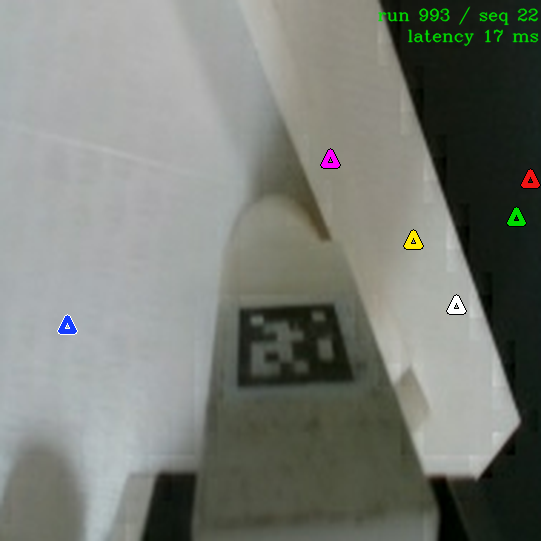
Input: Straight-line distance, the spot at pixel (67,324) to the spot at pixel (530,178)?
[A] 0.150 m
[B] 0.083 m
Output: A
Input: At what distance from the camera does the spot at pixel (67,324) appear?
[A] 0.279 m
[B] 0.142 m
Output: B
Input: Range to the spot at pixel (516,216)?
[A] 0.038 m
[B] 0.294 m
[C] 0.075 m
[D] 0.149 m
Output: D
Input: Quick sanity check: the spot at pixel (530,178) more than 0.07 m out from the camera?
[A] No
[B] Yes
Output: B
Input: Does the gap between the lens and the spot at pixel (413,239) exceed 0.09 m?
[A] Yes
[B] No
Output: A
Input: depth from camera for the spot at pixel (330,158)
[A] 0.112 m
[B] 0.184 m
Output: A
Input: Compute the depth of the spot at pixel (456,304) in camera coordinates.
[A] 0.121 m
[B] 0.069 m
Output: A
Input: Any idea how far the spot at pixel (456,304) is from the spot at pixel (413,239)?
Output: 0.017 m
